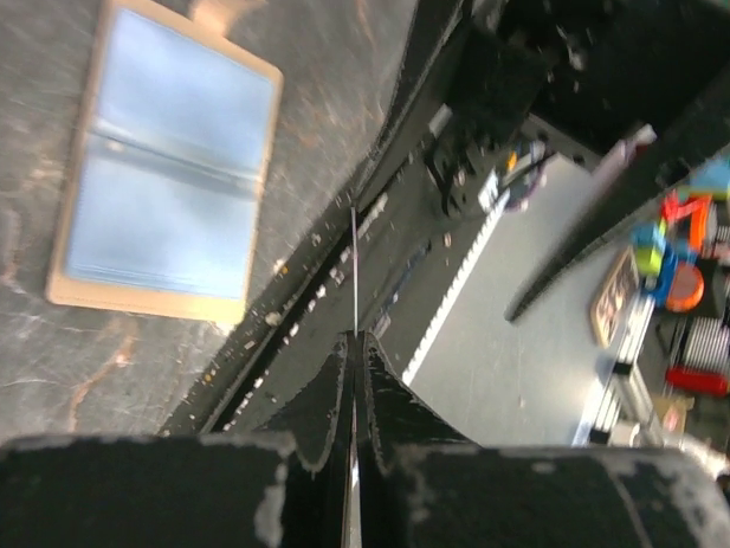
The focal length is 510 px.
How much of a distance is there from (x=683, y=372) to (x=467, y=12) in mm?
4196

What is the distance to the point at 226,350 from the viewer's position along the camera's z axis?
309 mm

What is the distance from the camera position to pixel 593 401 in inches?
27.88

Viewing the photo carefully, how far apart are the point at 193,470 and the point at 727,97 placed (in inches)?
7.65

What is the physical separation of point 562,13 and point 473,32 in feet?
0.110

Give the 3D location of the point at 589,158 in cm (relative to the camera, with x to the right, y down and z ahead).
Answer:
(10.0, -5.2, 22.9)

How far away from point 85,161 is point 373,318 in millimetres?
222

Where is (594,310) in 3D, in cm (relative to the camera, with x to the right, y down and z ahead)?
(30.2, 4.8, 67.5)

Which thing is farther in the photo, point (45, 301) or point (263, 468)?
point (45, 301)

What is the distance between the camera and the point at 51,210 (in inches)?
9.38

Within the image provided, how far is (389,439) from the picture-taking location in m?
0.072

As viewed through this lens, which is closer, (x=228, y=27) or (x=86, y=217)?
(x=86, y=217)

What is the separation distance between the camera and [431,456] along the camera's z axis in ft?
0.108

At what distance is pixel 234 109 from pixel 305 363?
17.0 cm

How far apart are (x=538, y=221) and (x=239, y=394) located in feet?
1.277

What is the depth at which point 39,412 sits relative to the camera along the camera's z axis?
0.239 metres

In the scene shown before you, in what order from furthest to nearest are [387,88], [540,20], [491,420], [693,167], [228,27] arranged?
[491,420], [387,88], [228,27], [540,20], [693,167]

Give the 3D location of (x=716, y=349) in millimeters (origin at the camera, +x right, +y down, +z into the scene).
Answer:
(2431, 525, 3527)

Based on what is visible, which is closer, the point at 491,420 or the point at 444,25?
the point at 444,25

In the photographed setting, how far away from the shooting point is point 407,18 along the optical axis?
1.313 ft

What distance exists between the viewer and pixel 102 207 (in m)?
0.248

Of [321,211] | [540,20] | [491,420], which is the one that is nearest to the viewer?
[540,20]

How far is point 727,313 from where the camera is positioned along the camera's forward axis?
3.453 metres
